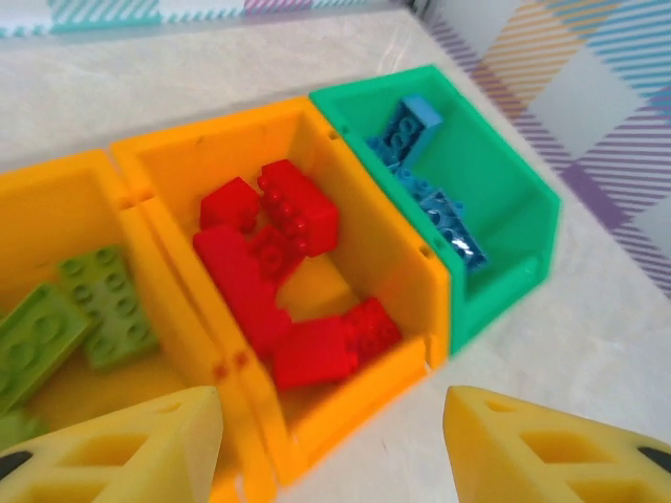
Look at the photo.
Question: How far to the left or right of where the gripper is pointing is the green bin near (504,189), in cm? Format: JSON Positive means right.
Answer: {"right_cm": 12.8}

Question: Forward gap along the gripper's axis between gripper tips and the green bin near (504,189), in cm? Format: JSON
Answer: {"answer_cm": 22.2}

